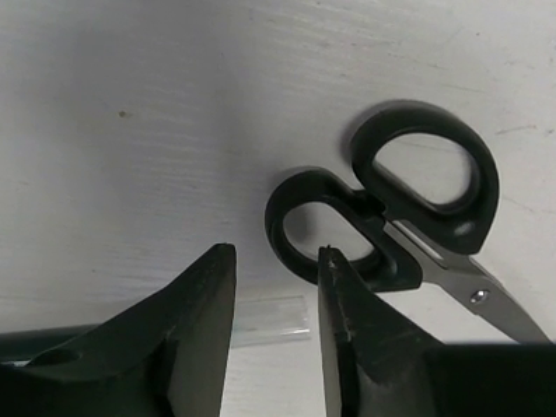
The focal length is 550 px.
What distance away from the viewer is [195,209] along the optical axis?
0.506 feet

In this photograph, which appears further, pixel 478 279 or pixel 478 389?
pixel 478 279

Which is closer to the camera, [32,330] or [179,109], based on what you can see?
[179,109]

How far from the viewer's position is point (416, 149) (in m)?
0.146

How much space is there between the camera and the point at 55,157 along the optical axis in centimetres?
13.8

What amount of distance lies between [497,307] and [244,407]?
0.112 m

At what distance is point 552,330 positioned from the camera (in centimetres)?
21.8

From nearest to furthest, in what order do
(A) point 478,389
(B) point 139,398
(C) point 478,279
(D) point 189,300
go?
(A) point 478,389 → (B) point 139,398 → (D) point 189,300 → (C) point 478,279

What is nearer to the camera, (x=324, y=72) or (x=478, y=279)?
(x=324, y=72)

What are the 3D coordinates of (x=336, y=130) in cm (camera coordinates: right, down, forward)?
(1.5, -2.0, 14.0)

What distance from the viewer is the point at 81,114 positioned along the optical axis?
0.427 ft

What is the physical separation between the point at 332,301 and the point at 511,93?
0.077 m

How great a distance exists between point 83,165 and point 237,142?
3.9 centimetres

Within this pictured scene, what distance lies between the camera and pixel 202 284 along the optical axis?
0.112m

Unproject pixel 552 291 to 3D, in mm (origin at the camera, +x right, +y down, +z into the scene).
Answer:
(101, 31, 199)

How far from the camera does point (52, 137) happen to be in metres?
0.134

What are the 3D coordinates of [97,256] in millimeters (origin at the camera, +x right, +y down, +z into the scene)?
(-53, 14, 163)

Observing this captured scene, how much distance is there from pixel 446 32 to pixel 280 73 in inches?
1.55

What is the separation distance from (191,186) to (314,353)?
0.095m

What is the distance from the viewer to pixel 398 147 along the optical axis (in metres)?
0.146

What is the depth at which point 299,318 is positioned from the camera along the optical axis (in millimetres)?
193

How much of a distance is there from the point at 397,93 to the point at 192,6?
53 millimetres

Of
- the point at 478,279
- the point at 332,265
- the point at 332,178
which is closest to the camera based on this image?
the point at 332,265
